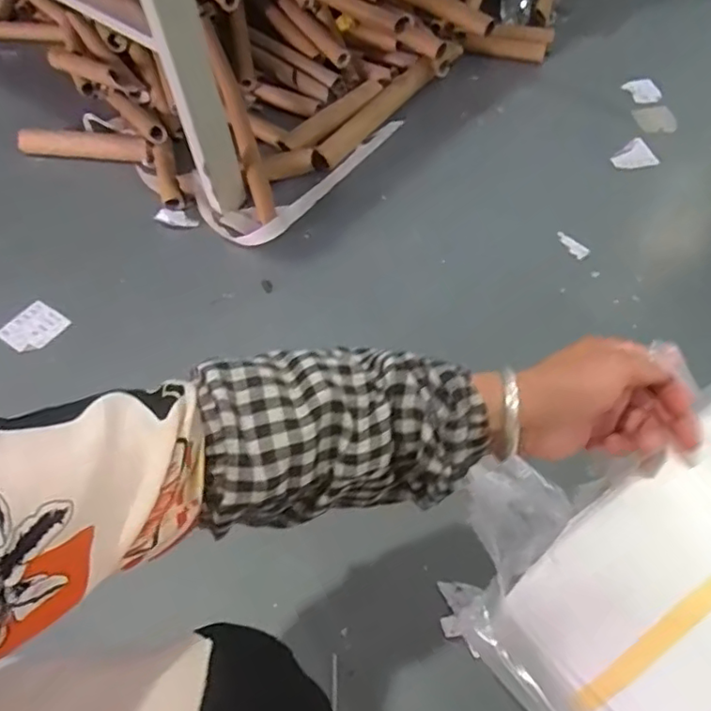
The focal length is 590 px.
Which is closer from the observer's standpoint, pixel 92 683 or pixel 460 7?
pixel 92 683

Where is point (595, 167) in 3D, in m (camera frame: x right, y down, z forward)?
(0.434, -0.339, 1.072)

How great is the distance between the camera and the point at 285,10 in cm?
124.9

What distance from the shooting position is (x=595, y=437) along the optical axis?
41.7 cm

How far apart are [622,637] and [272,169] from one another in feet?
2.832

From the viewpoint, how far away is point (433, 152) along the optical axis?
108.4cm

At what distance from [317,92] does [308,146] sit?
7.06 inches

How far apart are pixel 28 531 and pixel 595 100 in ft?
4.152

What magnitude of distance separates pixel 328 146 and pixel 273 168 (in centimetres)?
11.6

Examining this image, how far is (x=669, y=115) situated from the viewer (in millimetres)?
1150

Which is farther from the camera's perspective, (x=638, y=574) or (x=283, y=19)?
(x=283, y=19)

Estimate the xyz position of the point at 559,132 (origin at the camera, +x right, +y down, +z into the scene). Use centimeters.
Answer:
(38.5, -42.1, 112.3)

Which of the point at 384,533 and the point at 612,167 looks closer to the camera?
the point at 384,533

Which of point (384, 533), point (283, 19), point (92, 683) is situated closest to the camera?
point (92, 683)

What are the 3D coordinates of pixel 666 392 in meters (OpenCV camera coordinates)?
(0.209, 0.025, 0.399)

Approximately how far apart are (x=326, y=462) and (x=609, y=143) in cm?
101.8

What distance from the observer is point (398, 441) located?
1.169ft

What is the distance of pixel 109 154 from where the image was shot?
3.580ft

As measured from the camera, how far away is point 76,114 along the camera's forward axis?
3.581 ft

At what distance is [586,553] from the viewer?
0.415 metres

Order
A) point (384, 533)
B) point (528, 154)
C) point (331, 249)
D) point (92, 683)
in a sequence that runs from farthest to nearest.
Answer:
point (528, 154)
point (331, 249)
point (384, 533)
point (92, 683)

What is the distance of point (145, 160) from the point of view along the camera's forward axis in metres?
1.077

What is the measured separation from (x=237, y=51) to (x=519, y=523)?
43.25 inches
